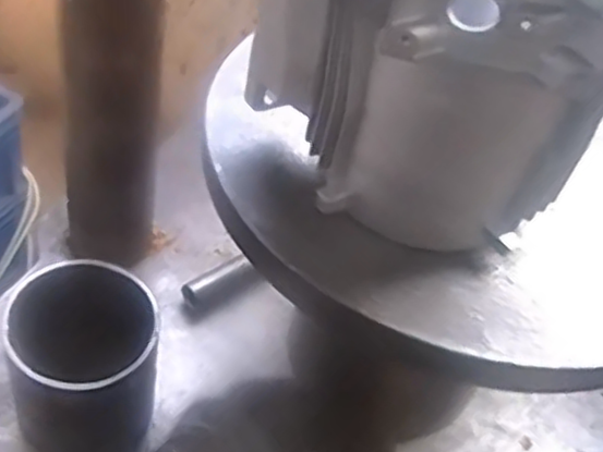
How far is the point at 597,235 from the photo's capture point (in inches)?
14.51

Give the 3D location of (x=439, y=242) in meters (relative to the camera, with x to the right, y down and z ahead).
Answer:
(0.057, 0.007, 0.339)

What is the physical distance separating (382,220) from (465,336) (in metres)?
0.061

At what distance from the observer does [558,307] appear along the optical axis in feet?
1.085

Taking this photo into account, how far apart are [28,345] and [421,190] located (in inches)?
8.59

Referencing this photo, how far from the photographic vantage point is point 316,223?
1.103ft

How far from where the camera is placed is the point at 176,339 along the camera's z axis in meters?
0.522

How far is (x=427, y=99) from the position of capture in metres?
0.302

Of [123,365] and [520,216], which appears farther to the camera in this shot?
[123,365]

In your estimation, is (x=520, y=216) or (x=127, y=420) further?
(x=127, y=420)

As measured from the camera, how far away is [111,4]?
15.50 inches

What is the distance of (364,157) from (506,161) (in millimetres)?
55

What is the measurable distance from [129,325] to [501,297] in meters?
0.197

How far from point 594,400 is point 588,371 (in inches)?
10.44

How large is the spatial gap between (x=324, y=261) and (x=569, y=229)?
0.121m

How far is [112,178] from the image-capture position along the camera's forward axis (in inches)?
19.47

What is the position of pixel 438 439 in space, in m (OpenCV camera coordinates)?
(0.084, 0.136, 0.501)

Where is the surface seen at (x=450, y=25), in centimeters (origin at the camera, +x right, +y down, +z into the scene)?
(4.8, -6.7, 26.4)

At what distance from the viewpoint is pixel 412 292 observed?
1.053 feet

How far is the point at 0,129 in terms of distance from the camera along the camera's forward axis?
2.827 feet
